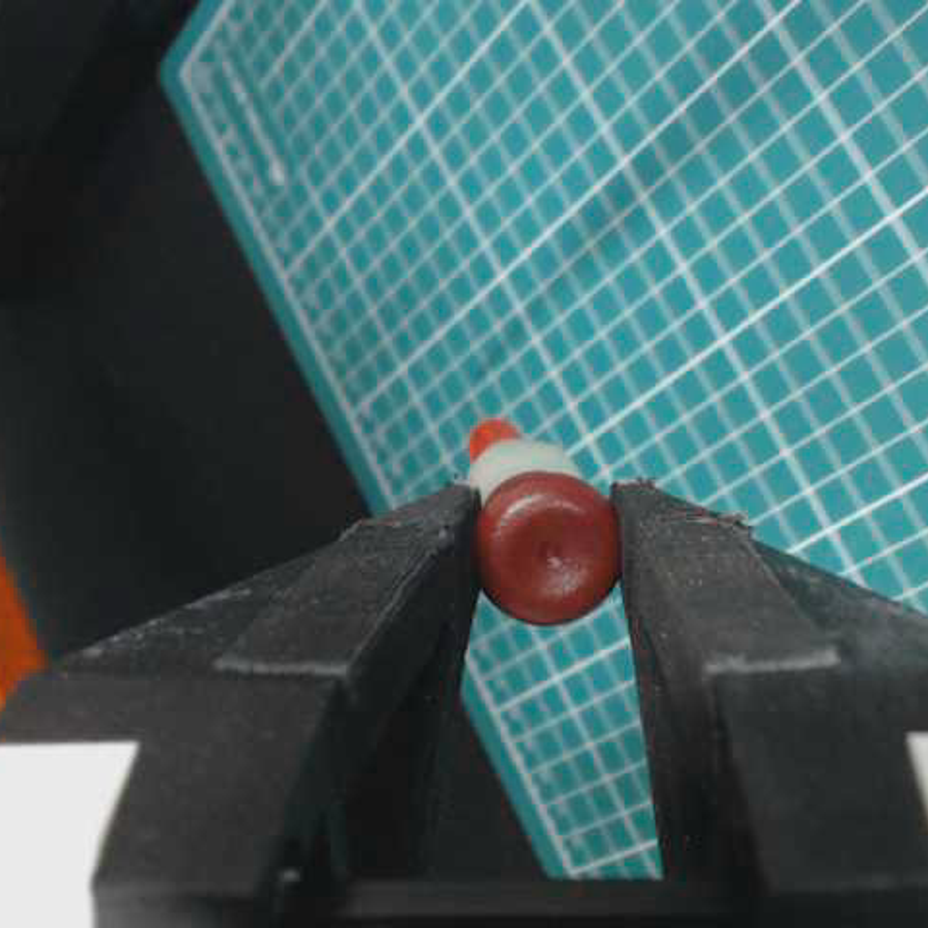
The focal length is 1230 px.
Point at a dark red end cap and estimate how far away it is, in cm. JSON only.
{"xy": [548, 530], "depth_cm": 14.8}
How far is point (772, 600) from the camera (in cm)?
9.5
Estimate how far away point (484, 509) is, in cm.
15.2
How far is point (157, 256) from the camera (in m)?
0.427
